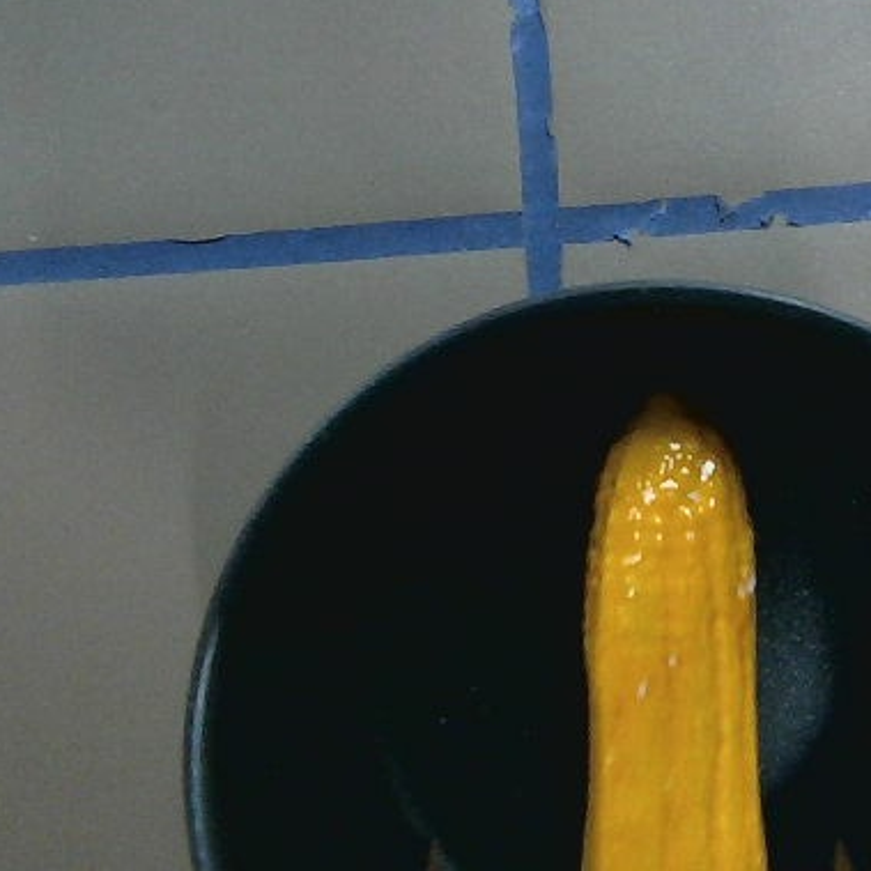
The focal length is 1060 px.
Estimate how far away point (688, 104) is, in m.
0.28
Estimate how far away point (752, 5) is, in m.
0.28
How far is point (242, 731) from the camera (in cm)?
21.4
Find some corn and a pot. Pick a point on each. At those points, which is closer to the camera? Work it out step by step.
Corn: at (672, 665), depth ≈ 22.0 cm
Pot: at (380, 690), depth ≈ 27.0 cm
Compare the depths: 22.0 < 27.0
Closer: corn
